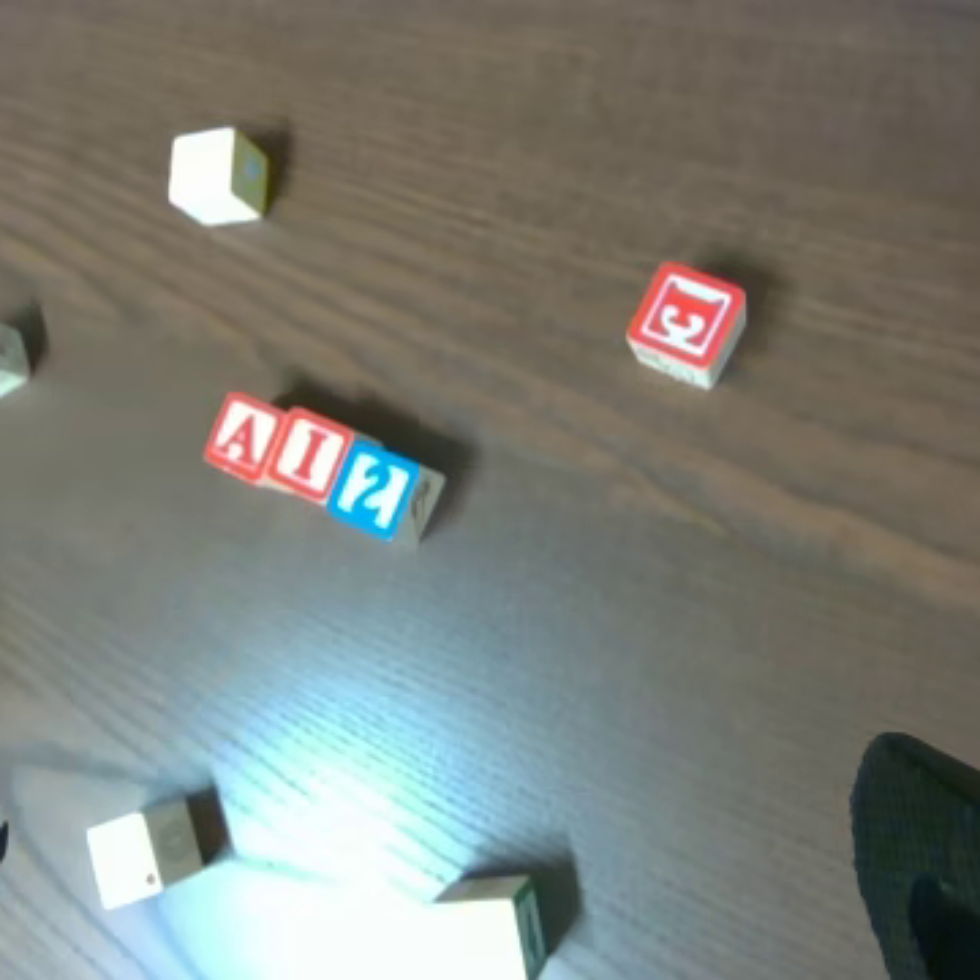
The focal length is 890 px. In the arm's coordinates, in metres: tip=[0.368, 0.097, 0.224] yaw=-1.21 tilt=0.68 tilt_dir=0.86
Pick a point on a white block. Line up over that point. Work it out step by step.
White block: pixel (142, 845)
Spot straight below the gripper: (653, 685)
Error right in the image ~ -0.194 m
Error up in the image ~ -0.068 m
Image right, in the arm's axes = (cos(yaw), sin(yaw)) = (cos(-1.21), sin(-1.21)) = (0.353, -0.936)
Image up, in the arm's axes = (-sin(yaw), cos(yaw)) = (0.936, 0.353)
Move = error right * image right + error up * image up = -0.194 * (0.353, -0.936) + (-0.068) * (0.936, 0.353) = (-0.132, 0.158) m
Goal = tip + move = (0.368, 0.097) + (-0.132, 0.158) = (0.236, 0.255) m
Distance to move = sqrt((-0.132)**2 + 0.158**2) = 0.206 m
Lined up to begin with (within 0.02 m)? 0.206 >= 0.02, so no
